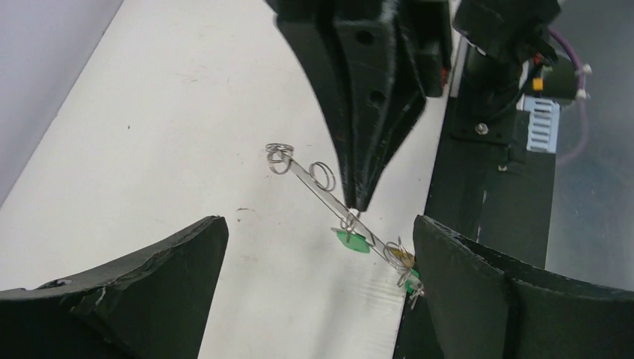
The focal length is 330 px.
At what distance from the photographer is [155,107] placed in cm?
56.4

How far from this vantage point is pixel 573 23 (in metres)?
0.430

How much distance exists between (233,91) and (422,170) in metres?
0.326

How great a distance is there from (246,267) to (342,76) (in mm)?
326

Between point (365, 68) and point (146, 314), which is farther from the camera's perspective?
point (365, 68)

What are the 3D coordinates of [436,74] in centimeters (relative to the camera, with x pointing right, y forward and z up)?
(6.2, 17.4, 5.8)

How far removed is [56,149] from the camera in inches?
23.32

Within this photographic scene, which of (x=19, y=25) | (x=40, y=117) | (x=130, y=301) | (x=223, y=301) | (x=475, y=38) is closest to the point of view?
(x=130, y=301)

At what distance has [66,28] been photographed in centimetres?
59.6

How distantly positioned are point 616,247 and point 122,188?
65.5 centimetres

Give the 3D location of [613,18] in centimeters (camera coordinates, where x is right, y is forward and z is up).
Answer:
(38.0, 41.9, 21.2)

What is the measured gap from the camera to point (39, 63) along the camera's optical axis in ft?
1.879

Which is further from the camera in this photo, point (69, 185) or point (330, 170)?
point (69, 185)

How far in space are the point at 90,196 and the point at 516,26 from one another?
634 millimetres

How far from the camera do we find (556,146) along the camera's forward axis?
37.8 centimetres

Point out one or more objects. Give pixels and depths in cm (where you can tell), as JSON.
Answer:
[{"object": "black base strip", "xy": [463, 188], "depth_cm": 38.5}, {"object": "yellow key", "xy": [407, 259]}, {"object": "keyring", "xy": [302, 173]}, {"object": "table", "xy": [187, 111], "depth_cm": 54.1}, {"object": "green key", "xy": [351, 241]}]

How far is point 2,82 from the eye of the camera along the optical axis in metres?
0.534

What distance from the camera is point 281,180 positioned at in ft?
1.480
